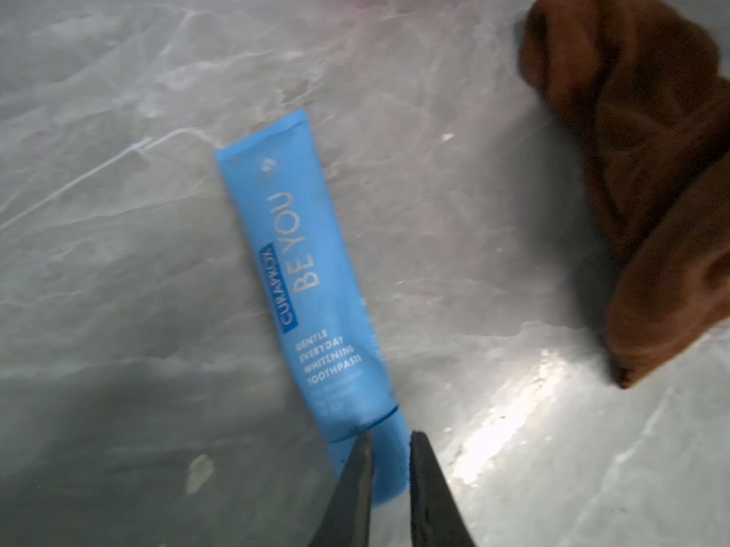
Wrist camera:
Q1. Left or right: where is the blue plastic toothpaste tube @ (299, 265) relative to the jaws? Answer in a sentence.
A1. Relative to the gripper, the blue plastic toothpaste tube @ (299, 265) is on the left.

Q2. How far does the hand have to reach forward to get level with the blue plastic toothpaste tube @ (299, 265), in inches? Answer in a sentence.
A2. In the gripper's forward direction, the gap from the tips to the blue plastic toothpaste tube @ (299, 265) measures 1.6 inches.

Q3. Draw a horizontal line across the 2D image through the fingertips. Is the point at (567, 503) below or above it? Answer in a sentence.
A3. The point at (567, 503) appears below the fingertips in the 2D image.

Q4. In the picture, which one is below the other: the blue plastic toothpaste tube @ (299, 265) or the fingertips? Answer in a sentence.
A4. The fingertips appear below the blue plastic toothpaste tube @ (299, 265) in the picture.

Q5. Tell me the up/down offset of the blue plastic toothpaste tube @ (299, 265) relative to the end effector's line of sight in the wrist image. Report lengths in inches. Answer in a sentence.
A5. Measured in the wrist cam image, the blue plastic toothpaste tube @ (299, 265)'s vertical distance from the end effector's aim line is 1.5 inches up.

